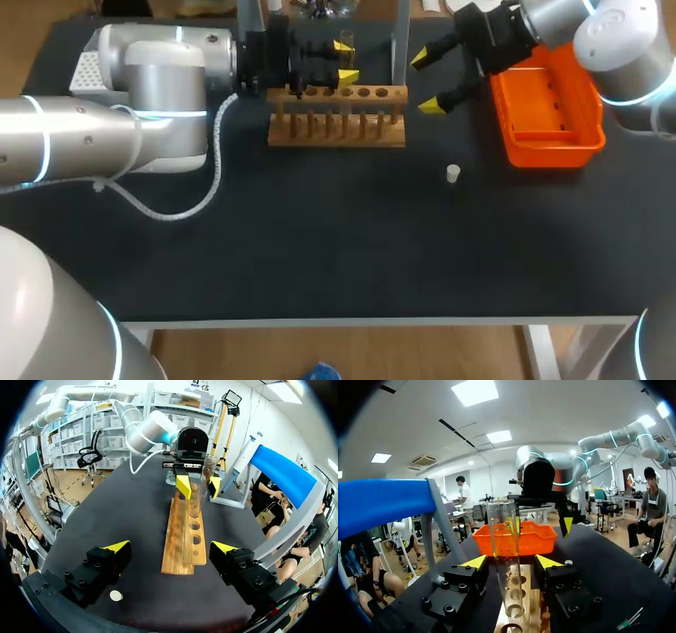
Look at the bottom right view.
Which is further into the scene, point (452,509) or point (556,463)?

point (452,509)

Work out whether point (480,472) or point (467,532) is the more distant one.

point (480,472)

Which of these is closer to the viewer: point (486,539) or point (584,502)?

point (486,539)

